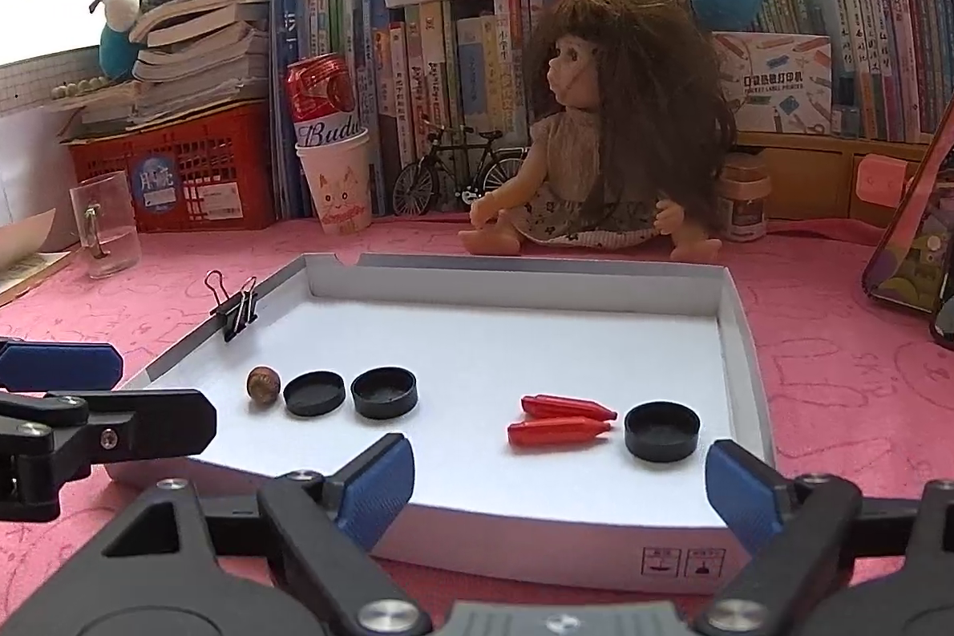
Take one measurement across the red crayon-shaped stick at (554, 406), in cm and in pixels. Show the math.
Physical size ≈ 4.2 cm
Edge pixels: (522, 405), (611, 409)
Size in the image = √((611 − 522)² + (409 − 405)²) = 89 px
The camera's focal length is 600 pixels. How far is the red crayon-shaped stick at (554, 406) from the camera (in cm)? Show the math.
Distance from the camera = focal length × physical size ÷ size in the image = 600 × 4.2 ÷ 89 = 28.3 cm
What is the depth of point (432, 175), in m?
0.605
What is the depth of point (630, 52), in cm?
42.3
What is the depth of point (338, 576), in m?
0.062
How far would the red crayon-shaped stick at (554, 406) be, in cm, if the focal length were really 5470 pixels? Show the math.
Distance from the camera = focal length × physical size ÷ size in the image = 5470 × 4.2 ÷ 89 = 258.1 cm
